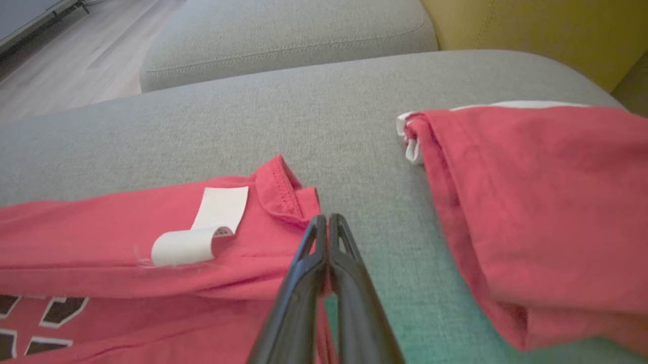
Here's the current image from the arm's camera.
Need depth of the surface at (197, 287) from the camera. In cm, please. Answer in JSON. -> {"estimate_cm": 10.4}
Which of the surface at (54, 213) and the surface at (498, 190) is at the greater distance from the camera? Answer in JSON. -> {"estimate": "surface at (54, 213)"}
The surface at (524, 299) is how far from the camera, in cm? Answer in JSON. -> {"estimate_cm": 9.2}
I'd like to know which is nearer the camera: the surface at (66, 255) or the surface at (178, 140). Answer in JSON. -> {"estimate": "surface at (66, 255)"}
